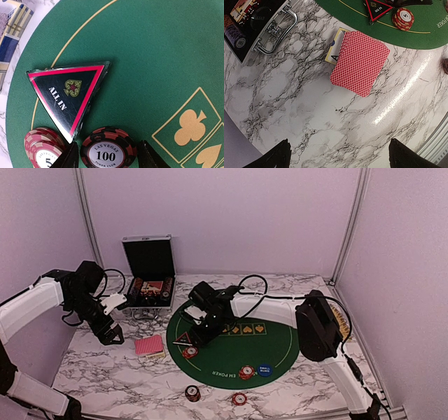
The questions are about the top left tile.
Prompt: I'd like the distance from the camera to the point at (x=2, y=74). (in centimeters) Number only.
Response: 10.1

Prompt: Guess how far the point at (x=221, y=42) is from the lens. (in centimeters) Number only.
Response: 8.8

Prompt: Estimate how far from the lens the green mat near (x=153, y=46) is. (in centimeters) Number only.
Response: 9.3

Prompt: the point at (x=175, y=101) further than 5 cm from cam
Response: yes

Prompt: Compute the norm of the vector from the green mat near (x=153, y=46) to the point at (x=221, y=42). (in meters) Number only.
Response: 0.068

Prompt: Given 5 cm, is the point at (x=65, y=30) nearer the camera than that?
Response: no

